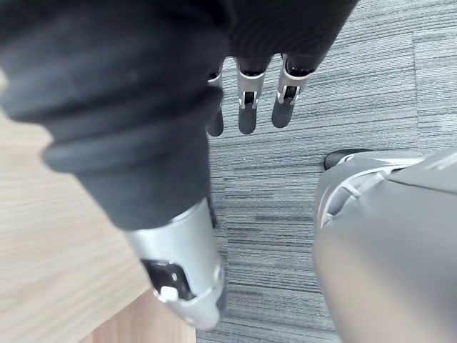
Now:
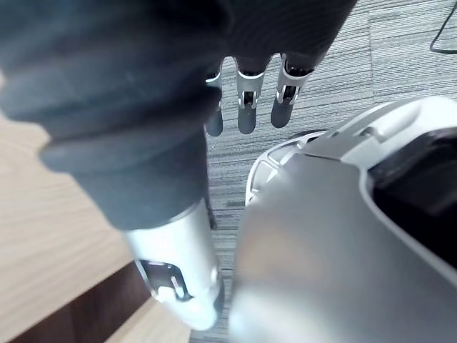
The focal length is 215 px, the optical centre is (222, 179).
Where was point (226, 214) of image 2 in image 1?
[254, 227]
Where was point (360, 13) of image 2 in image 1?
[404, 34]
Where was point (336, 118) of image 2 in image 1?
[377, 137]
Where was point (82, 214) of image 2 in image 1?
hidden
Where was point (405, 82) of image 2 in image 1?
[451, 103]
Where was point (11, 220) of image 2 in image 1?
[61, 223]
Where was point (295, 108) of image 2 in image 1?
[332, 123]
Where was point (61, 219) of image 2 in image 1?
[104, 224]
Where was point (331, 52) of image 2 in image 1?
[373, 70]
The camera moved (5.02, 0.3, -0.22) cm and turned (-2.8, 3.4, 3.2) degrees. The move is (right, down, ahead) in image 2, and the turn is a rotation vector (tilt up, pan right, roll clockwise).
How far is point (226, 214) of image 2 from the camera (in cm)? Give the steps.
In image 1: (254, 227)
Lens distortion: small
With the camera's turn undone = (254, 227) rotated by (2.8, -3.4, -3.2) degrees = (243, 214)
Disparity in x = 243 - 226 = 17 px
Pixels from centre = 243 - 222 = 21 px
Depth = (focal length · move right - pixels from centre · move ahead) / disparity = (215 · 5.02 - 21 · (-0.22)) / 17 = (1079.3 - (-4.62)) / 17 = 1083.92 / 17 = 63.8 cm
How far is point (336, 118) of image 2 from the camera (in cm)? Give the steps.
In image 1: (377, 137)
Lens distortion: small
With the camera's turn undone = (377, 137) rotated by (2.8, -3.4, -3.2) degrees = (357, 120)
Disparity in x = 357 - 336 = 21 px
Pixels from centre = 357 - 222 = 135 px
Depth = (focal length · move right - pixels from centre · move ahead) / disparity = (215 · 5.02 - 135 · (-0.22)) / 21 = (1079.3 - (-29.7)) / 21 = 1109 / 21 = 52.8 cm
